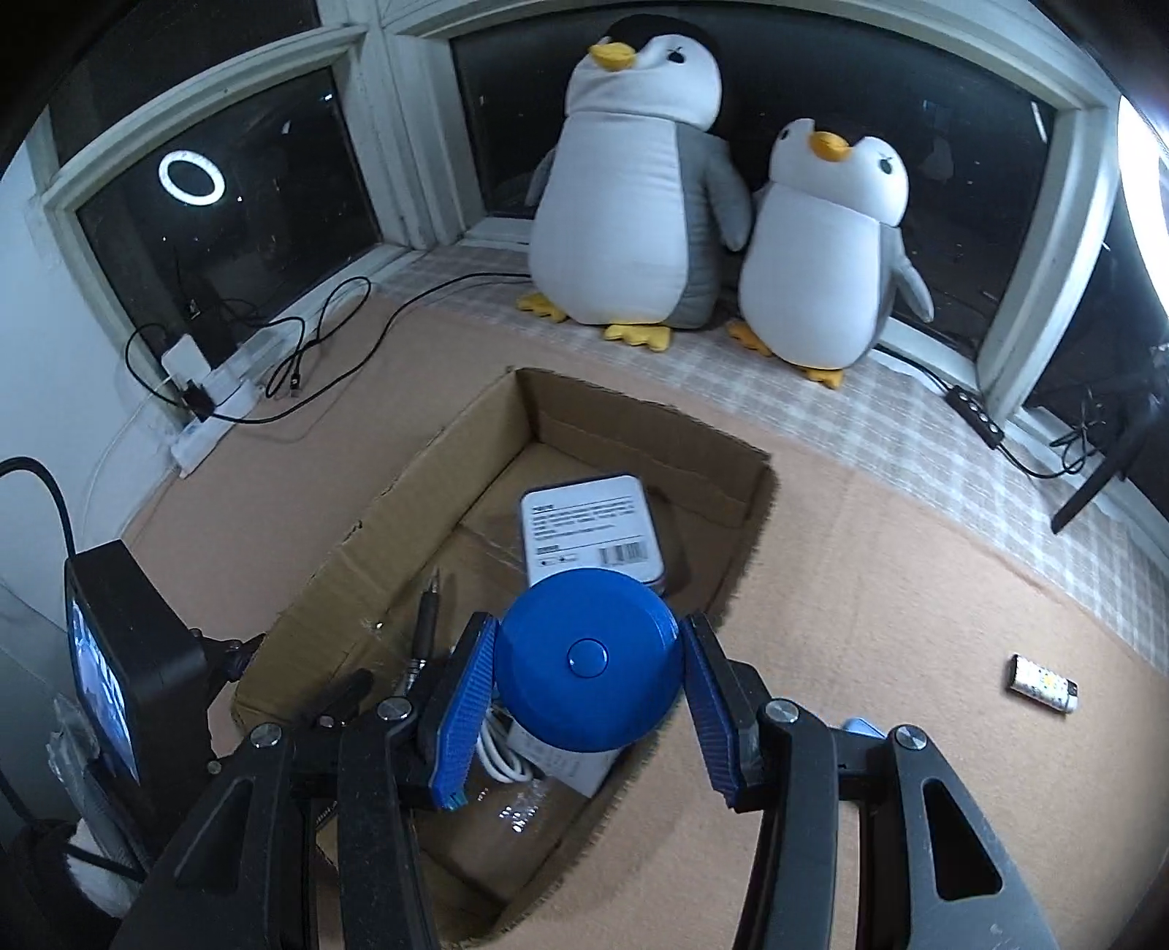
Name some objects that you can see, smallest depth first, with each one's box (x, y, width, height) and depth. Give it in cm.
1. white small box: [507, 722, 114, 75], 16.6 cm
2. white cable: [476, 710, 58, 74], 17.3 cm
3. white small box: [520, 474, 145, 119], 22.9 cm
4. penguin plush toy: [728, 118, 206, 271], 24.6 cm
5. cardboard box: [234, 369, 543, 571], 26.5 cm
6. penguin plush toy: [519, 15, 234, 337], 27.8 cm

